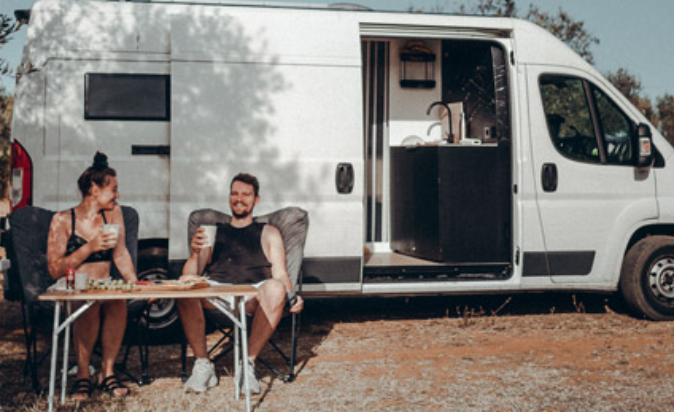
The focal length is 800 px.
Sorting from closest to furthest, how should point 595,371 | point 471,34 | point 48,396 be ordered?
point 48,396
point 595,371
point 471,34

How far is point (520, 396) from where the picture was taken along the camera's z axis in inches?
200

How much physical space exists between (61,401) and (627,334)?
470 centimetres

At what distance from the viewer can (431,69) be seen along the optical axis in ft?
28.6

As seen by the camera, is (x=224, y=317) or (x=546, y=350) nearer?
(x=224, y=317)

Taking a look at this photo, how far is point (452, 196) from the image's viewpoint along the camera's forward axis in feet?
24.1

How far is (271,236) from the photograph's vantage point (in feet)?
18.3

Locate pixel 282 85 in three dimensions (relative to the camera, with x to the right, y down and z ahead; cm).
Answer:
(-44, -97, 642)

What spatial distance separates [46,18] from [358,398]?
3.70 meters

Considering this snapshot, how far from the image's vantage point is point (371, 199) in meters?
8.58

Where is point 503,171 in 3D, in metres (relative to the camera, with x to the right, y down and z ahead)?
(1.49, -0.32, 7.33)

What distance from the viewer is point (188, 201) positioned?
6.17 meters

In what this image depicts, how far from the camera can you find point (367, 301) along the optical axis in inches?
360

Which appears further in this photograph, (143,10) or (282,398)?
(143,10)

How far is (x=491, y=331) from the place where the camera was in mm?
7232

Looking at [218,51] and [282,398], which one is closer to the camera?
[282,398]

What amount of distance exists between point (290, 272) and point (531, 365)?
6.24 feet

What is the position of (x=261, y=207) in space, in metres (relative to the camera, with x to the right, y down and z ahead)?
(-0.60, 0.01, 6.35)

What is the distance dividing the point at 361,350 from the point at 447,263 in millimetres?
1320

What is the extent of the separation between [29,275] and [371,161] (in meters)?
4.44

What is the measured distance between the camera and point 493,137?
25.3 ft

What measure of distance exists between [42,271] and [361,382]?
222 cm

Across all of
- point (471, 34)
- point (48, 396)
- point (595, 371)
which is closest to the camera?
point (48, 396)
